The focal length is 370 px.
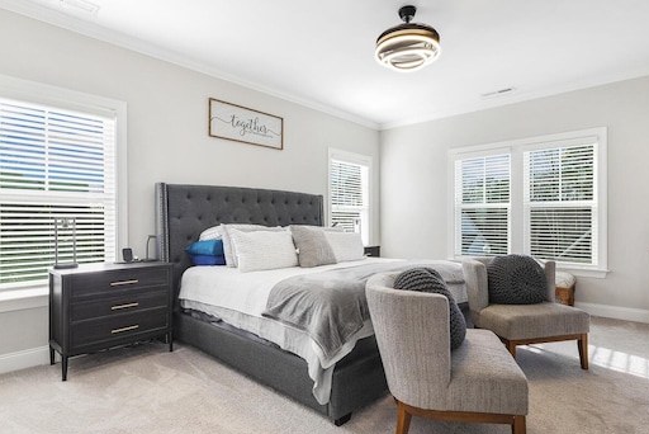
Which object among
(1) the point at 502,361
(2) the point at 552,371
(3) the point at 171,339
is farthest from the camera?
(3) the point at 171,339

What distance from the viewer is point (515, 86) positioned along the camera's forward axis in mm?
4356

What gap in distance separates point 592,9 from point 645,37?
3.00 ft

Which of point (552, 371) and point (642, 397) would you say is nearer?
point (642, 397)

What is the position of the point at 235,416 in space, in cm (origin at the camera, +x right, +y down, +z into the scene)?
(-50, 114, 212)

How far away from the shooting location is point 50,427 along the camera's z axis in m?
2.06

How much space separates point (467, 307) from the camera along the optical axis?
9.97 feet

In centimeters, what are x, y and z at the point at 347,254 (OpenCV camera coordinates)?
(25, 38, 370)

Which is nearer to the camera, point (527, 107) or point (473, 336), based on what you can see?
point (473, 336)

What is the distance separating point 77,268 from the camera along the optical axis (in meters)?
2.89

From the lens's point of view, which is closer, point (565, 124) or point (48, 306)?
point (48, 306)

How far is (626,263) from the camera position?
392 cm

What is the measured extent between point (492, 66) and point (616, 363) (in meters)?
2.96

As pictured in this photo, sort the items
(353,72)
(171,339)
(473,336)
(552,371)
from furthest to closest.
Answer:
(353,72), (171,339), (552,371), (473,336)

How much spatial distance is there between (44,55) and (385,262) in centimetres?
328

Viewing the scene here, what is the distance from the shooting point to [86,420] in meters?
2.11

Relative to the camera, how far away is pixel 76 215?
316 cm

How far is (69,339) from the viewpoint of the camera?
2.61 meters

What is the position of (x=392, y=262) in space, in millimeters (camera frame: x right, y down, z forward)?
(660, 434, 3510)

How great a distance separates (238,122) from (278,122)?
22.7 inches

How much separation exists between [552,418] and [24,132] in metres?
4.06

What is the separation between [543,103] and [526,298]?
2888 mm

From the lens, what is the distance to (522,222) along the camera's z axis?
4656 millimetres
